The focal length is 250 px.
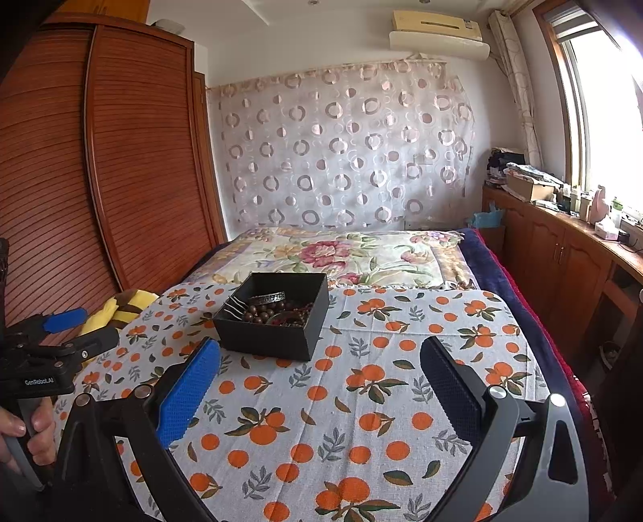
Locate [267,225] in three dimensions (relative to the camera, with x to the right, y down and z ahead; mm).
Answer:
(-517, -436, 2340)

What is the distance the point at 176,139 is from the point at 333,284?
1090 mm

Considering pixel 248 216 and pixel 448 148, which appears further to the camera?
pixel 248 216

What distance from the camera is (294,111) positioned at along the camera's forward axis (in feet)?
5.914

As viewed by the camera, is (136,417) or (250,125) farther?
(250,125)

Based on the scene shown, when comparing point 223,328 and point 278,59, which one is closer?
point 223,328

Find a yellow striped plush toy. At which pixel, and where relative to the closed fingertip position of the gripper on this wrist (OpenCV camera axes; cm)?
(121, 309), offset (-56.9, 7.5, 40.2)

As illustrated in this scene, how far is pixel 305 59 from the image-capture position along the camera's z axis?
1573 millimetres

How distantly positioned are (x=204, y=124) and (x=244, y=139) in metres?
0.445

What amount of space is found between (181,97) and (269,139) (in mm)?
1077

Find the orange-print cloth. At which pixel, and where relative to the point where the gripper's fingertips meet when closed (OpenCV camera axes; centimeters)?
(362, 402), offset (4.2, 9.9, 9.9)

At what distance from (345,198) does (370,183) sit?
26.2 centimetres

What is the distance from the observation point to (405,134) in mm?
1734

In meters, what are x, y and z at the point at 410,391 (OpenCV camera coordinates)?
(0.096, 0.129, 0.230)

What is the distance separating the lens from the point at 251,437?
0.649 feet

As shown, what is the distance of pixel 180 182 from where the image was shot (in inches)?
43.10

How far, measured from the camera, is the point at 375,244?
127.2cm

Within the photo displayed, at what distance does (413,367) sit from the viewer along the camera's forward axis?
0.850 feet

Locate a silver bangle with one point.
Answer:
[267,298]

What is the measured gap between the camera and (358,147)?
73.64 inches

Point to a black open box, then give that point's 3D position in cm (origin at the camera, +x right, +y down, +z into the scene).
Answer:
[267,335], at (-6.1, 7.6, 27.9)
